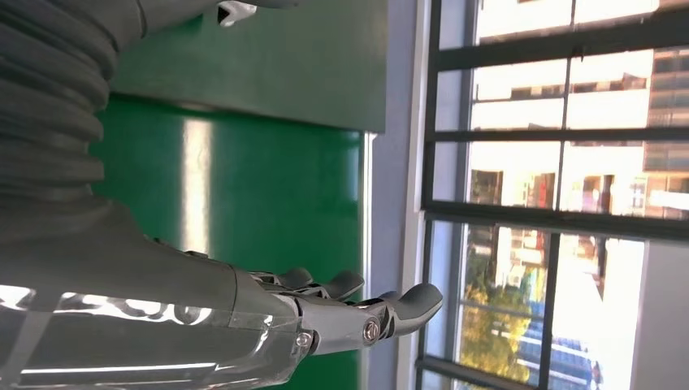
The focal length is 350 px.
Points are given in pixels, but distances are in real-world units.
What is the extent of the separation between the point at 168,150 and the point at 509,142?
116.80 inches

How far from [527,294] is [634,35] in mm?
2048

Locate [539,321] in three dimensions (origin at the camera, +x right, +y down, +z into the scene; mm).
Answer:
(1630, 1019, 2887)

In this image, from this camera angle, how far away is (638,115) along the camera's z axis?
2474 mm

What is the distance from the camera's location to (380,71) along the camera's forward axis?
0.73 metres

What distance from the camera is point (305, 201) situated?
633 mm

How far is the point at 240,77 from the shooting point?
0.43 m

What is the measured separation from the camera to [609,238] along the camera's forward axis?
259.2 centimetres

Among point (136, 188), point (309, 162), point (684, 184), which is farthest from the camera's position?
point (684, 184)

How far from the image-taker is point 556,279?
110.32 inches

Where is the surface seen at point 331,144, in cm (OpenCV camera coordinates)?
(-2.5, -10.6, 68.3)

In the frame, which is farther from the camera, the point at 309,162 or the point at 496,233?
the point at 496,233

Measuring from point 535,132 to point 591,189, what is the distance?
1.978 ft

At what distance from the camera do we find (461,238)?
3.17m

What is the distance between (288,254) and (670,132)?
2997 mm

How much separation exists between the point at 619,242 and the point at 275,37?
3.05m

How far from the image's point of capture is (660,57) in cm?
238.7

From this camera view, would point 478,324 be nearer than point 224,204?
No

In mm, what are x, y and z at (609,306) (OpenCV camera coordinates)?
(2023, 822, 2634)

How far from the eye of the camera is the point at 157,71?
343 mm

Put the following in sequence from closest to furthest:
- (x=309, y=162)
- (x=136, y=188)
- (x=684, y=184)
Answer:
(x=136, y=188) → (x=309, y=162) → (x=684, y=184)

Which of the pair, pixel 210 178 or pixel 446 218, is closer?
pixel 210 178

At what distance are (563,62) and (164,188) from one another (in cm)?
310.3
